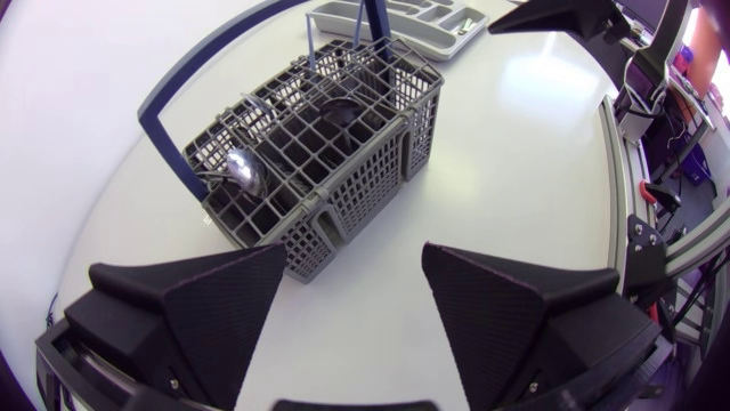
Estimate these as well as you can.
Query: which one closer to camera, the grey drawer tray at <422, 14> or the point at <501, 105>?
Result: point at <501, 105>
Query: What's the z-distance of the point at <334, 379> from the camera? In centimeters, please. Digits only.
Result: 19.7
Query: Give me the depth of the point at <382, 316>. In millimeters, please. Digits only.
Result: 225
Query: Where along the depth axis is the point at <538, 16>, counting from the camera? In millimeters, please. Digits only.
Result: 104
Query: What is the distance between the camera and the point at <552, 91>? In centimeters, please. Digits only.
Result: 35.2
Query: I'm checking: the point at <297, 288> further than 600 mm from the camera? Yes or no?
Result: no
